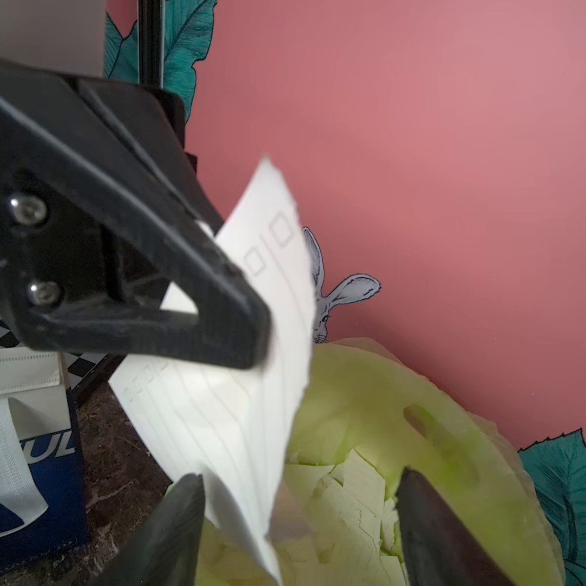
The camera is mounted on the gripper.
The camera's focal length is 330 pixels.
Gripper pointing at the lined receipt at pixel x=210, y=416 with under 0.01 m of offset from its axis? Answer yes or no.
no
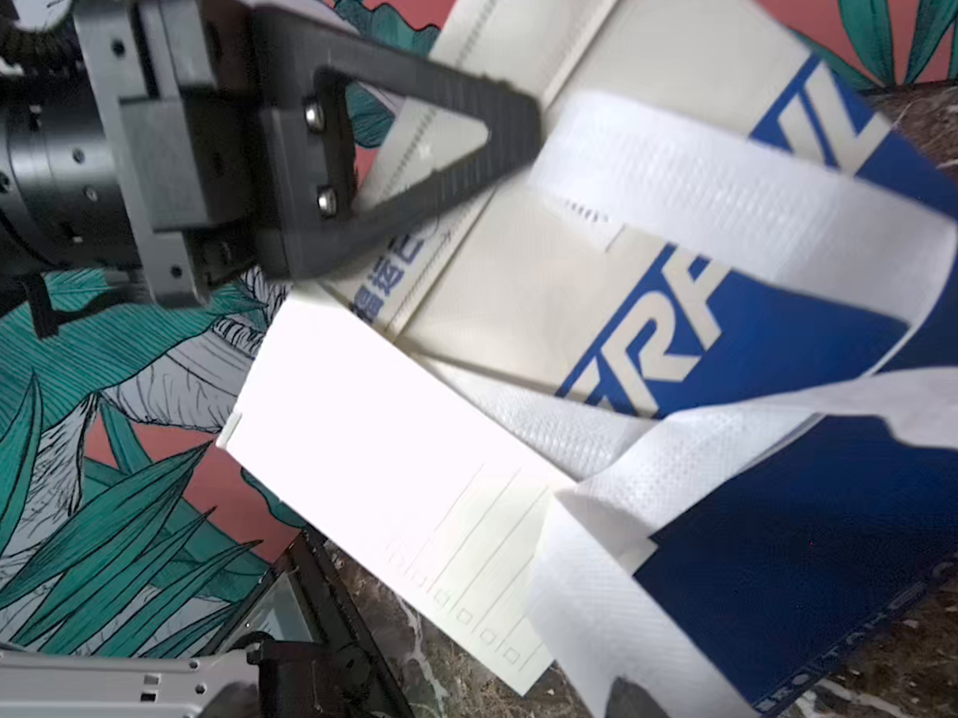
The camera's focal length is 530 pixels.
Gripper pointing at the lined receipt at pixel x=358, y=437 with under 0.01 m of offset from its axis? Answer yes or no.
no
